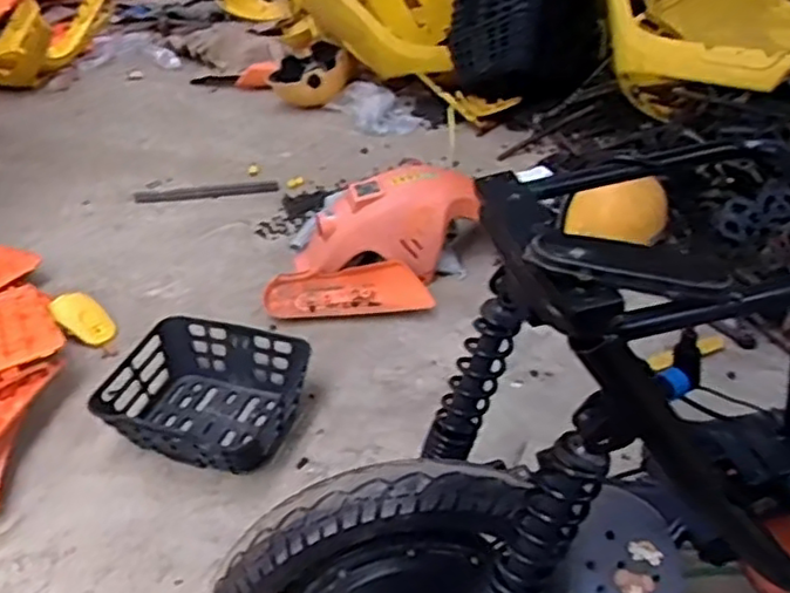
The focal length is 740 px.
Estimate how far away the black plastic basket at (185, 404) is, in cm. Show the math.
Edges: (104, 380), (293, 424)
Real size ~ 34.1 cm
Size in pixels = sqrt((293 - 104)**2 + (424 - 380)**2) = 194 px
Depth = focal length * real size / size in pixels = 740 * 34.1 / 194 = 130.1 cm
